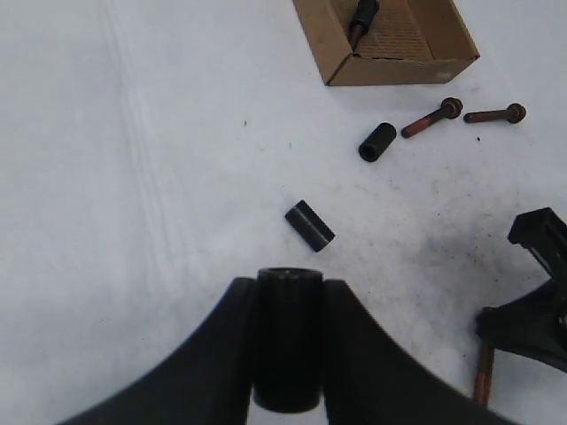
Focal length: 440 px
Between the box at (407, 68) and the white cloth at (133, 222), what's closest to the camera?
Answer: The white cloth is nearer.
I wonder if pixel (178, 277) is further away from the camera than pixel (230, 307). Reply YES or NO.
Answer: YES
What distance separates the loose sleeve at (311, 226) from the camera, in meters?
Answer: 0.289 m.
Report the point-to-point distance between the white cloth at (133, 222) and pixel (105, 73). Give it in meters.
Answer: It's about 0.107 m.
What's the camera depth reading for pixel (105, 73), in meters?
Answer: It's about 0.293 m away.
